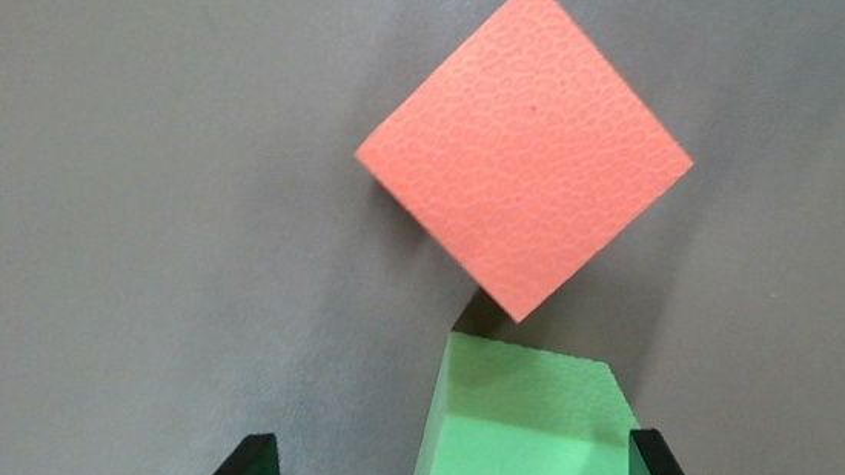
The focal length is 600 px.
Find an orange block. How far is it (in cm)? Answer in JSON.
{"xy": [524, 152], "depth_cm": 14.0}
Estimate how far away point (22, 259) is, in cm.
20.2
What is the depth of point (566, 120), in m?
0.139
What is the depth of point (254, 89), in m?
0.194
